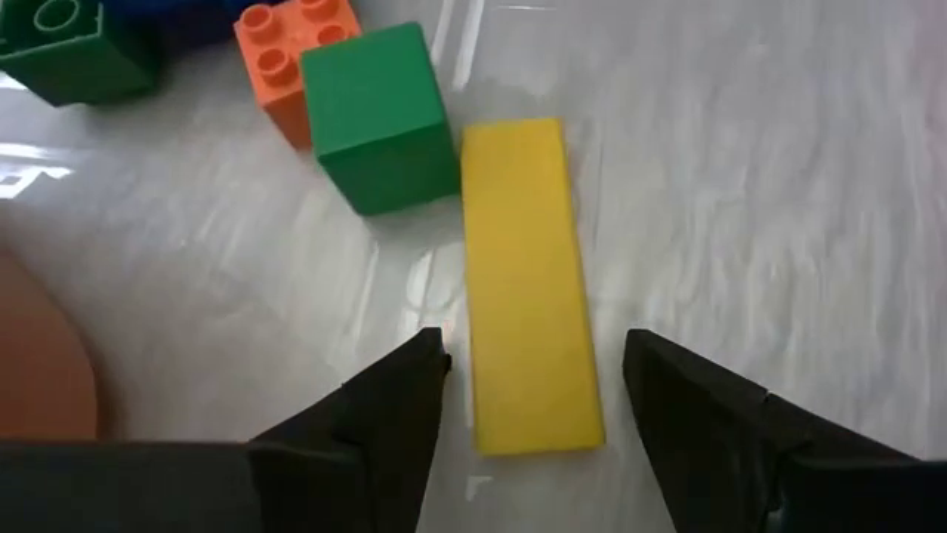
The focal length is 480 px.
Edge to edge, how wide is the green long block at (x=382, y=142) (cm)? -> Approximately 2.9cm.
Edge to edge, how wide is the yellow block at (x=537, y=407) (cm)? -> Approximately 2.5cm.
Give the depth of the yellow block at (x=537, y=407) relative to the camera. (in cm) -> Approximately 9.8cm.
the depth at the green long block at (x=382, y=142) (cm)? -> Approximately 10.4cm.
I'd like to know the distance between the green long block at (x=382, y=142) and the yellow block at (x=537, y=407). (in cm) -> Approximately 6.5cm.
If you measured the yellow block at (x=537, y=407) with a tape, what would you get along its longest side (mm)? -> Approximately 77mm.
